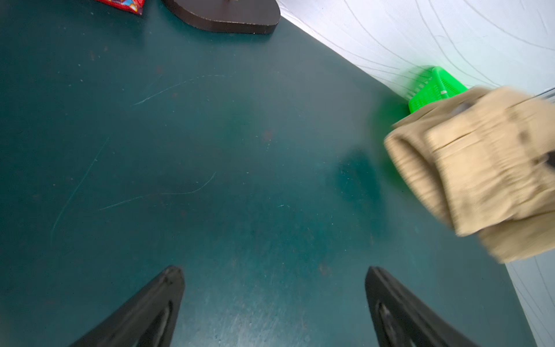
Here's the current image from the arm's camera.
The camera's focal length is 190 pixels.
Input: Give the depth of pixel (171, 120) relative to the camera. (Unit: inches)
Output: 8.8 inches
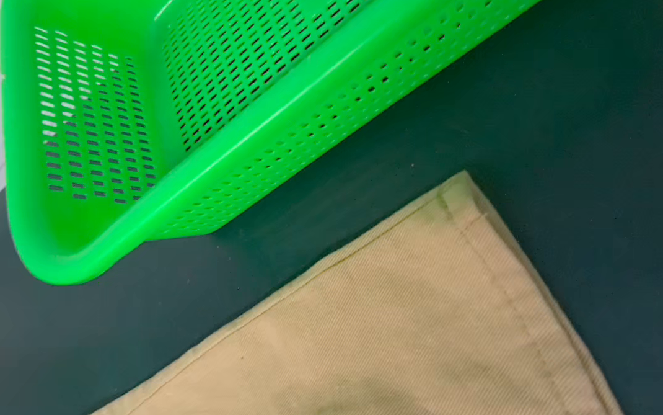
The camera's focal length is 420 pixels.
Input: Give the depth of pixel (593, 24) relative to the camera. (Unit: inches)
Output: 8.1 inches
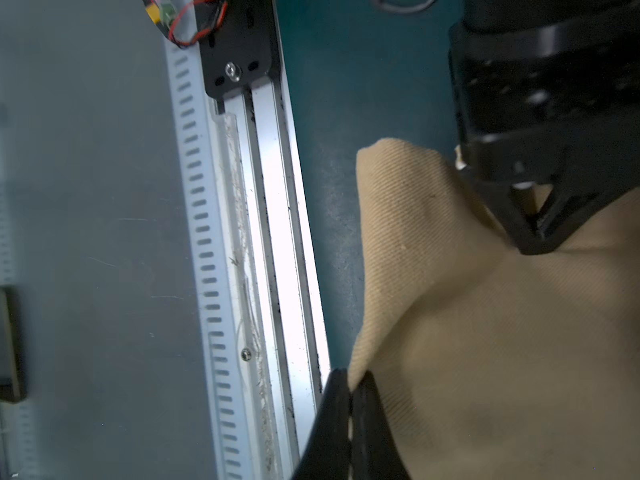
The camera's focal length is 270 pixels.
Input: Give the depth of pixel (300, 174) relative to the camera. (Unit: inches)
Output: 8.6 inches
